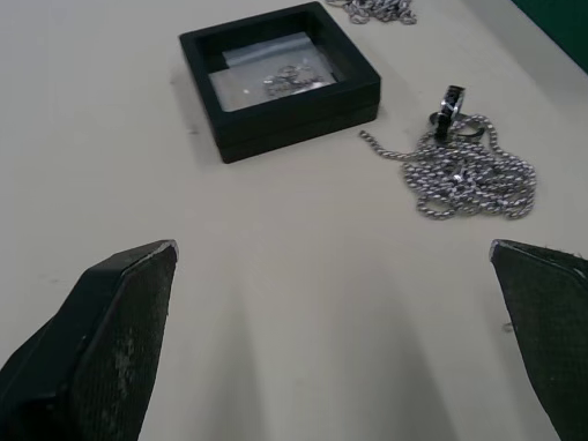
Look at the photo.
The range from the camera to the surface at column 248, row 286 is 14.3 cm.
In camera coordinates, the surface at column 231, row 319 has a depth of 13.7 cm.
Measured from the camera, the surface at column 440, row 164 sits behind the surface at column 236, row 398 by 4.4 cm.
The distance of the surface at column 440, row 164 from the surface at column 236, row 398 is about 10.6 cm.
